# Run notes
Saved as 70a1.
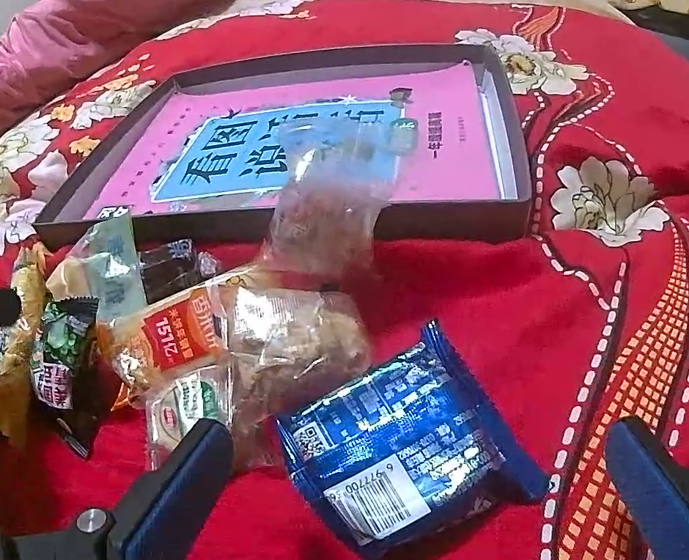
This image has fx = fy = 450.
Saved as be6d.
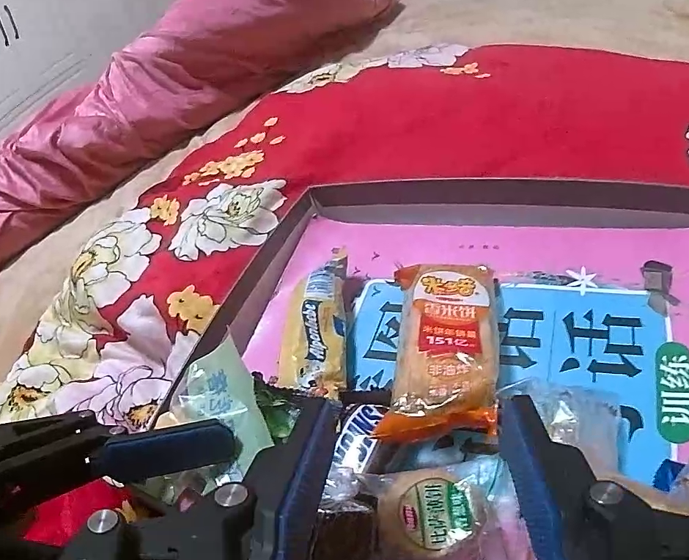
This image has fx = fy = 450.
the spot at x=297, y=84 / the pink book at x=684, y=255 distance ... 0.565 metres
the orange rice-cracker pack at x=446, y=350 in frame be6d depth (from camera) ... 0.175 metres
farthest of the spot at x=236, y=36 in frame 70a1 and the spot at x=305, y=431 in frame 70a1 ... the spot at x=236, y=36 in frame 70a1
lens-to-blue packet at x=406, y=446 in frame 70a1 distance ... 0.130 metres
